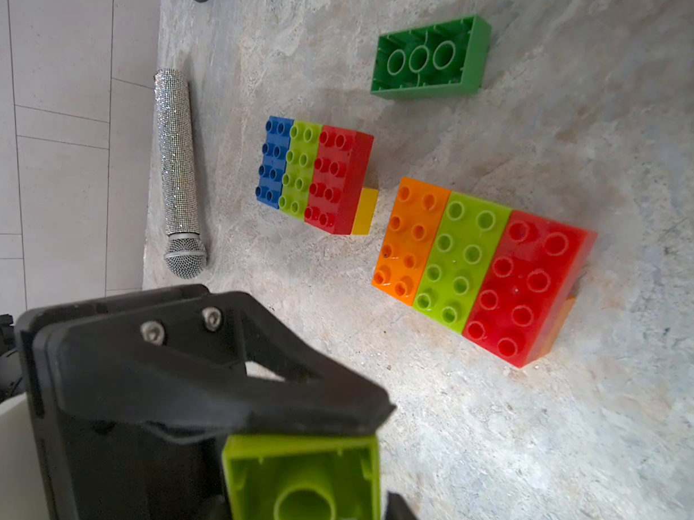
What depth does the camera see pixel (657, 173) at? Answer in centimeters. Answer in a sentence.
In camera coordinates, pixel (657, 173) has a depth of 19.6 cm.
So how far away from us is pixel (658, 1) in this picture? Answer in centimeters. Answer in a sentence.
The distance between the lens and pixel (658, 1) is 19.7 cm.
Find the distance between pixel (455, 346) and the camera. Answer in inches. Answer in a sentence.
Pixel (455, 346) lies at roughly 10.1 in from the camera.
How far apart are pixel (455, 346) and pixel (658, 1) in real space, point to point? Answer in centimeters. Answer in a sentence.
Measured point to point, pixel (455, 346) and pixel (658, 1) are 18.1 cm apart.
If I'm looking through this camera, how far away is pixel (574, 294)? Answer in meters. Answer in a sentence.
Pixel (574, 294) is at a depth of 0.215 m.
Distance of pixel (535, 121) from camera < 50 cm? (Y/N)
Y
